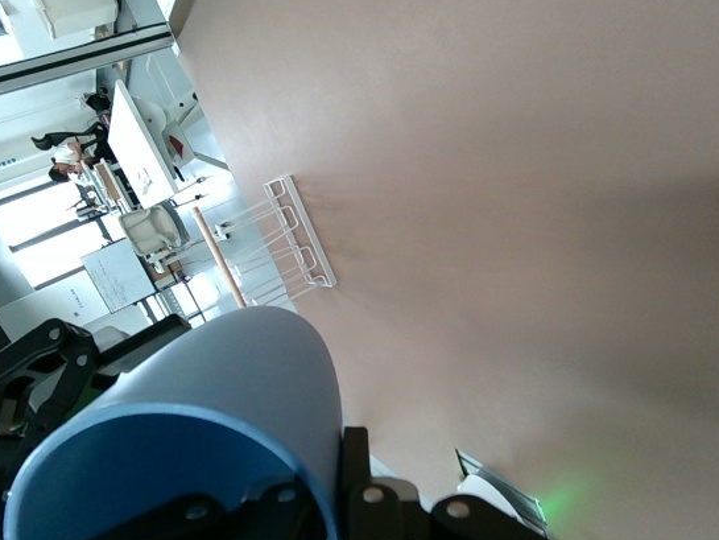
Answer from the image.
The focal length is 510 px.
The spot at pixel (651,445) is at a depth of 48.4 cm.
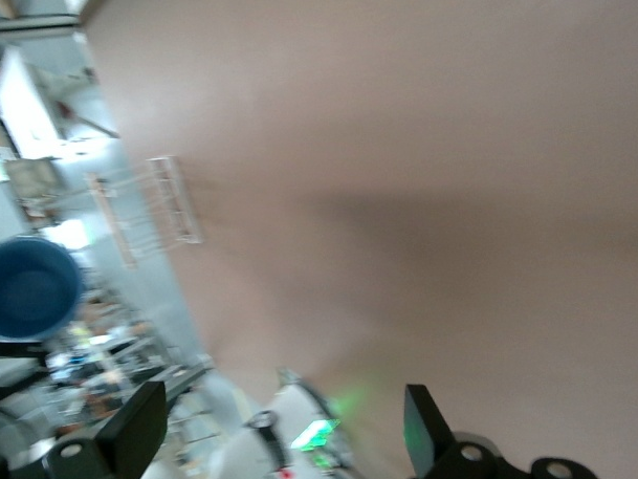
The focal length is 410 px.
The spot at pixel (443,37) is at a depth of 38.2 cm.
